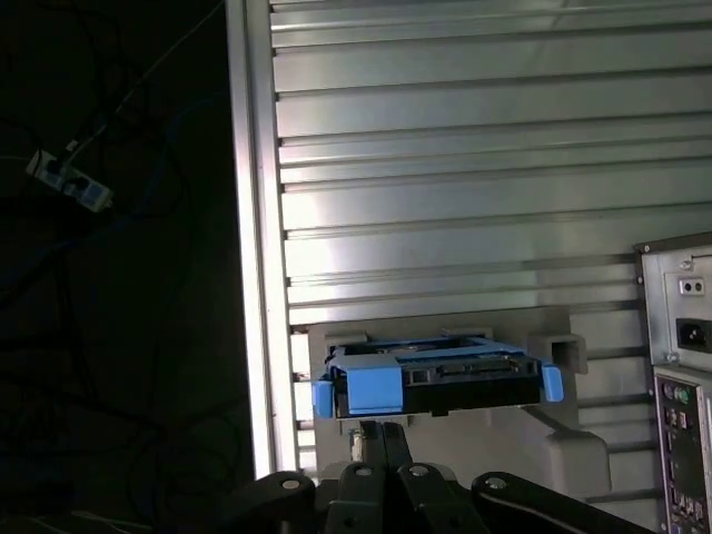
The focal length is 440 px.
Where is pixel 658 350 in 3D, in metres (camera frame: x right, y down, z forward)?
(0.249, 0.064, 0.359)

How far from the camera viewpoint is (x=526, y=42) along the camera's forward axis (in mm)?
382

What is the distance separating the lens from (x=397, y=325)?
1.207ft

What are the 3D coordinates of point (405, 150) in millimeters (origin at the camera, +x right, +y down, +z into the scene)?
(42, -105, 377)

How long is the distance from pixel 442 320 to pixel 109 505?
1.246 metres

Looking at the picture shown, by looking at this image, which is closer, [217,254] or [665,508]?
[665,508]

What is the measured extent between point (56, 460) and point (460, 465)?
1258mm

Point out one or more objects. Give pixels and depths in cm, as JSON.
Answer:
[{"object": "disk", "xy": [445, 378], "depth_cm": 21.4}, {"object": "ribbed metal table", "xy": [445, 167], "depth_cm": 37.7}, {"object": "grey holder", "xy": [567, 444], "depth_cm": 22.5}]

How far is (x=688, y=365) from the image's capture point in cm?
33.9

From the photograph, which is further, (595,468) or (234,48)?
(234,48)

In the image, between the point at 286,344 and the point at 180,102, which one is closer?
the point at 286,344

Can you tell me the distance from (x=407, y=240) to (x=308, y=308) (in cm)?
10.1

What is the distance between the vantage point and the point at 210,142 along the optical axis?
120.9 centimetres

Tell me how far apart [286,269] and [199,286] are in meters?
0.899

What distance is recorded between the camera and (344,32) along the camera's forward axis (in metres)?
0.380

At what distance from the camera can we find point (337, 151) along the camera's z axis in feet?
1.233

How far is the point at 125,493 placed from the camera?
117.9 cm

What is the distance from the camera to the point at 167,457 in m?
1.180
